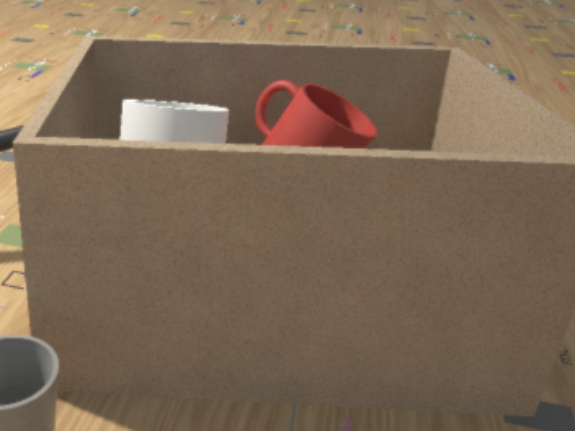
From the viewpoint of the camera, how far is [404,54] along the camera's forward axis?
701 mm

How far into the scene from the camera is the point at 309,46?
682 mm

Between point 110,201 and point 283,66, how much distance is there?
32.6 centimetres

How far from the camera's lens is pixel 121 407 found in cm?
50.0

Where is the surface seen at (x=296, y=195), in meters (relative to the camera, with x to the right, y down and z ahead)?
(0.005, -0.014, 0.440)

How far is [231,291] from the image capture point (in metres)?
0.47

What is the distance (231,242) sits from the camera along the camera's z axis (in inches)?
17.80

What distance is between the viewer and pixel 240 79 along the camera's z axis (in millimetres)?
689

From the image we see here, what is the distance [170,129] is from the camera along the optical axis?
496 millimetres

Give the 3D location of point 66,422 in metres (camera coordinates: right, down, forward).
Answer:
(-0.170, 0.160, 0.478)

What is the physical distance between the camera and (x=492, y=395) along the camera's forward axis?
1.799ft
